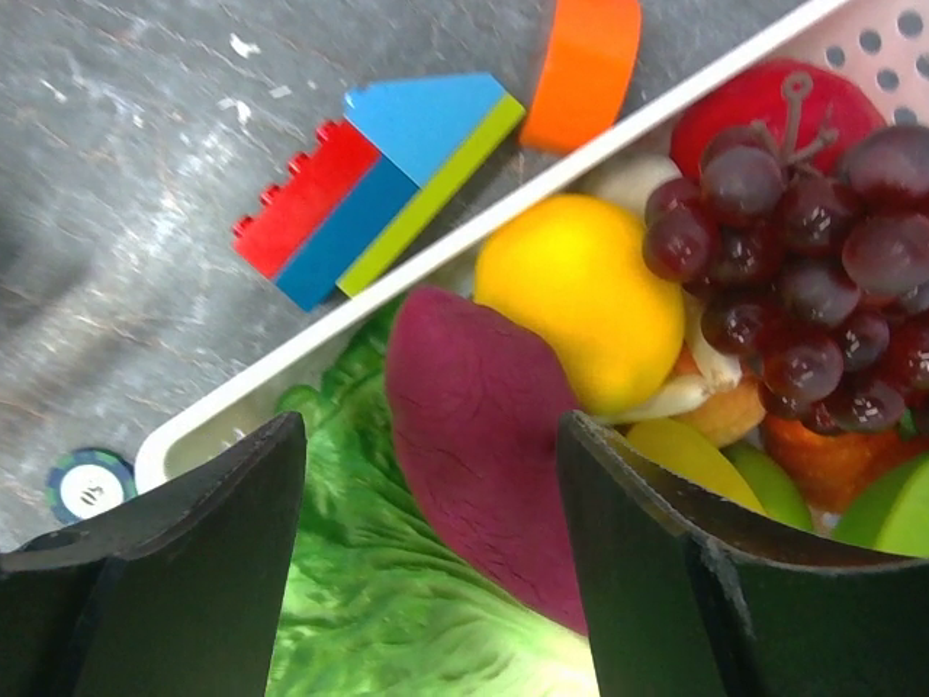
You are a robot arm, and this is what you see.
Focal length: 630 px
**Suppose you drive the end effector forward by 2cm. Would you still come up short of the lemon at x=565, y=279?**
Yes

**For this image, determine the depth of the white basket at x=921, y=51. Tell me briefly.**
The white basket at x=921, y=51 sits about 19.9cm away.

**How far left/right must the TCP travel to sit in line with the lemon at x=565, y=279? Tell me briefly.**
3.9cm to the right to line up with the lemon at x=565, y=279.

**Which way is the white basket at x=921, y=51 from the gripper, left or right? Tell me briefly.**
The answer is right.

